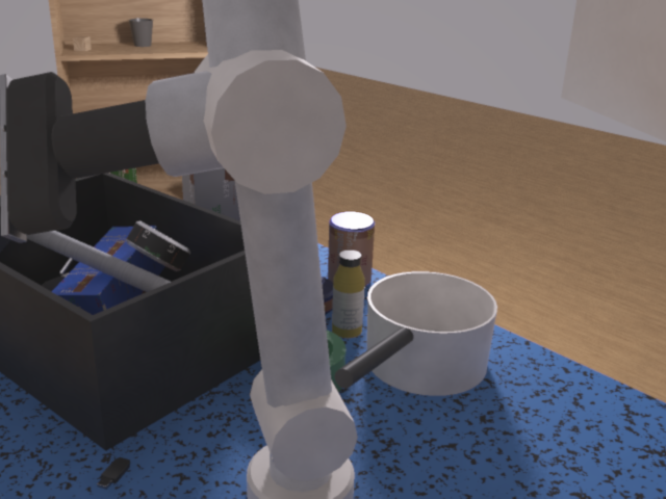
Of the plug located at column 113, row 472 and the bottle located at column 348, row 296, the shallower in depth is the plug.
Of pixel column 173, row 393 and pixel column 449, row 320, the one nearer the lens is pixel column 173, row 393.
The photo places the pot located at column 426, row 350 at a depth of 923 mm.
The distance separating the pot located at column 426, row 350 and the plug located at column 113, row 472 is roughly 395 mm.
Measured in 3D, the distance from the can located at column 157, row 246 to the bottle located at column 348, row 296 is 274 mm.
